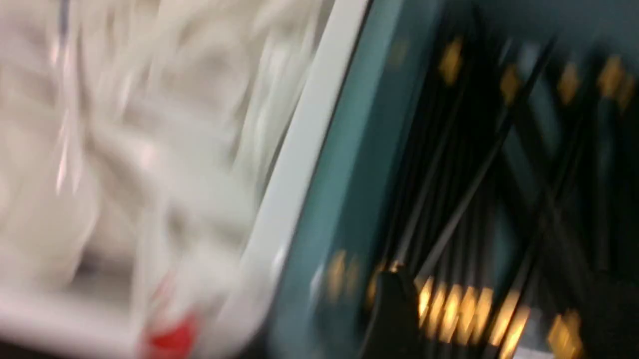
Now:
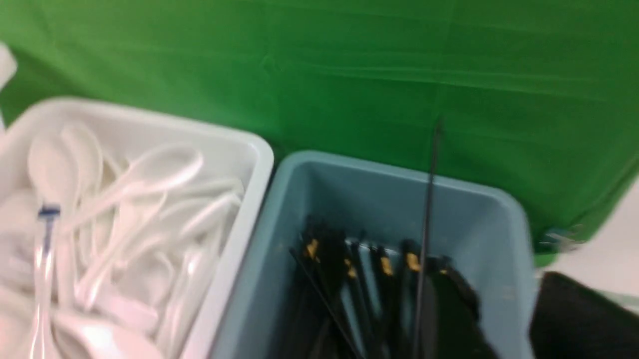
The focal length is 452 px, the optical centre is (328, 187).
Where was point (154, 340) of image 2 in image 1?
[226, 168]
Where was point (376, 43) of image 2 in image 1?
out of view
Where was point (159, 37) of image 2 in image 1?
out of view
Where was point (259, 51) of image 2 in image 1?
out of view
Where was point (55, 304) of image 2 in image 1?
[85, 110]
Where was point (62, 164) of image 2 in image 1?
out of view
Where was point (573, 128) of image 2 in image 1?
out of view
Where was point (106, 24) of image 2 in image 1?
out of view
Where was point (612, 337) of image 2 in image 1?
on the gripper
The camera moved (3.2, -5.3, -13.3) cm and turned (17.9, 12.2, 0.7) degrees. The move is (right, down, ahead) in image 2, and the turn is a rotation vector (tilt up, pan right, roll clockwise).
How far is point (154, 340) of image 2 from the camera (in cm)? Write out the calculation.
Same point in image 1: (226, 168)
Lens distortion: small
Corrected for the turn = (226, 168) rotated by (-17.9, -12.2, -0.7) degrees = (112, 319)
Shift in x = 112 - 154 = -42 px
Pixels from centre = 112 - 328 = -216 px
Depth = (focal length · move right - pixels from centre · move ahead) / shift = (452 · 3.2 - (-216) · (-13.3)) / (-42) = (1446.4 - 2872.8) / (-42) = -1426.4 / (-42) = 34.0 cm
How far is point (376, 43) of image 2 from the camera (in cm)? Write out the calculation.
Same point in image 1: out of view, so can't triangulate
Depth by eye ≈ 32.6 cm
